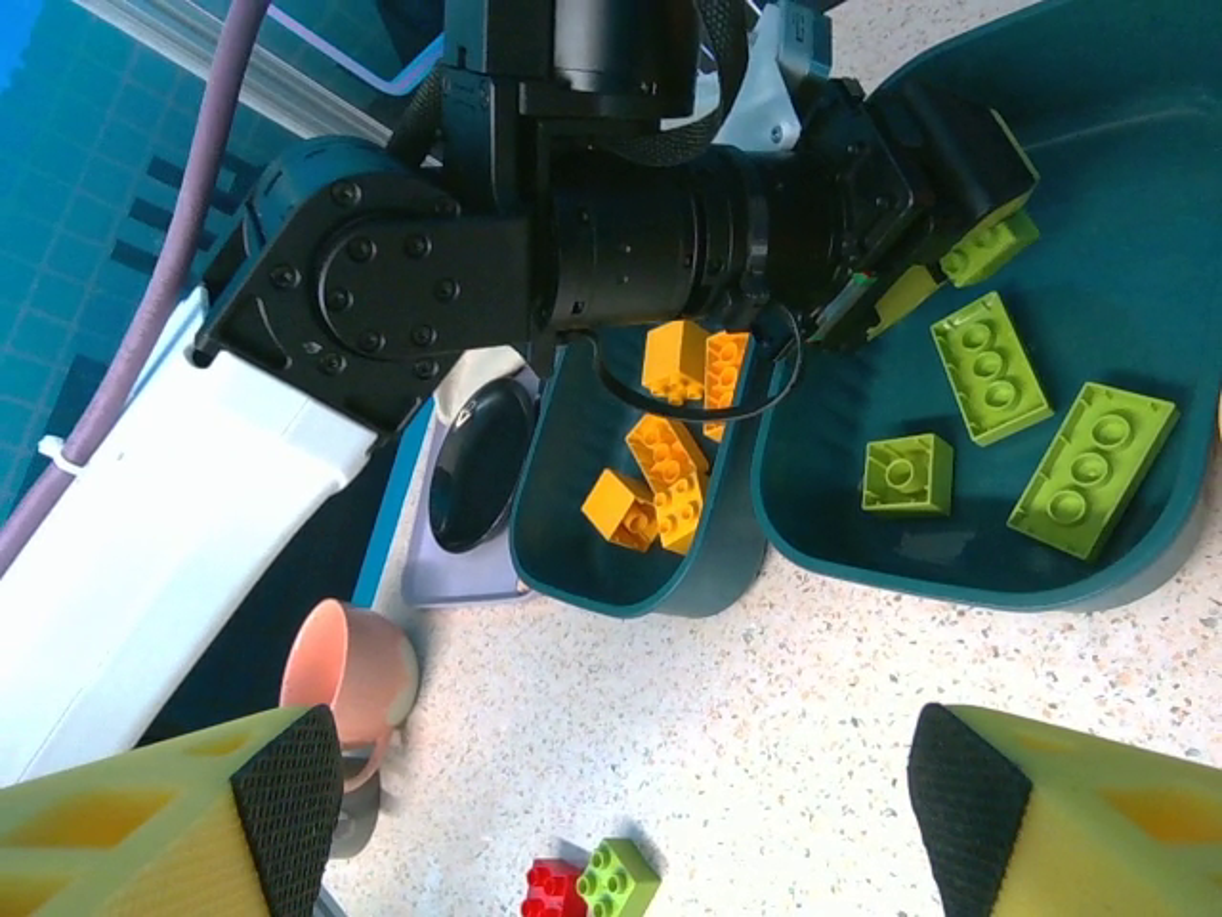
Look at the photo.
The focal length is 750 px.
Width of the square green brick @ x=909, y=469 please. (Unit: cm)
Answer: Approx. 3.7 centimeters
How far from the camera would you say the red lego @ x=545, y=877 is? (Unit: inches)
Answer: Approx. 16.2 inches
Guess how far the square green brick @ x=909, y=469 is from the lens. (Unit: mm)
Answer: Approx. 325 millimeters
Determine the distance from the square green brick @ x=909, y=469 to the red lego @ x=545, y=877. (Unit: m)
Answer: Approx. 0.294 meters
